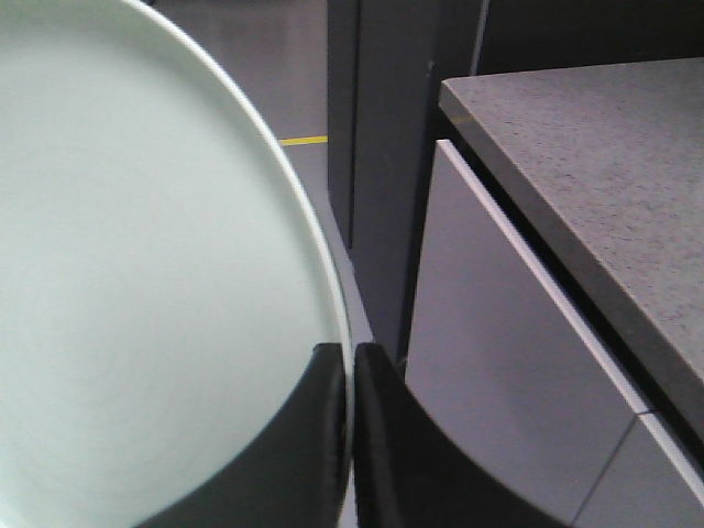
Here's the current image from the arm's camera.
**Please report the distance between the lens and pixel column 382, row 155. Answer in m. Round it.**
Somewhere near 1.12 metres.

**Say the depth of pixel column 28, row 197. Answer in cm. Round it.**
Roughly 15 centimetres from the viewpoint.

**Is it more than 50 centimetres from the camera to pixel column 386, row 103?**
Yes

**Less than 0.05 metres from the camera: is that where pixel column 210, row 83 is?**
No

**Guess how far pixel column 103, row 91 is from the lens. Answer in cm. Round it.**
It's roughly 14 centimetres from the lens.

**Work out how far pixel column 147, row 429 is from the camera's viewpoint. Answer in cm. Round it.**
15 centimetres.

